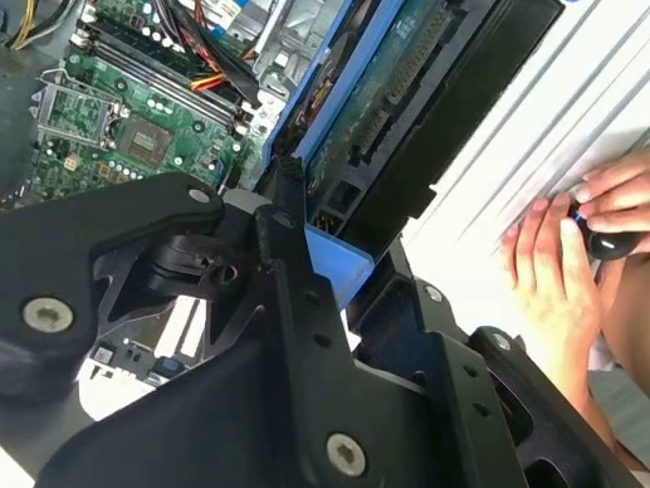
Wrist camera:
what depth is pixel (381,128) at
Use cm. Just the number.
11.4
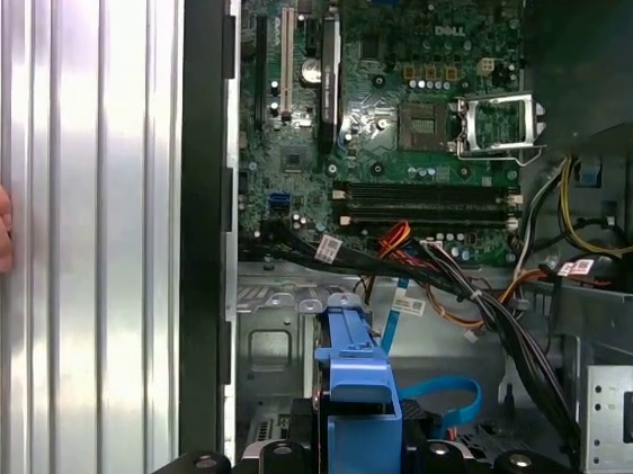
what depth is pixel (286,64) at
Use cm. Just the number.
36.5
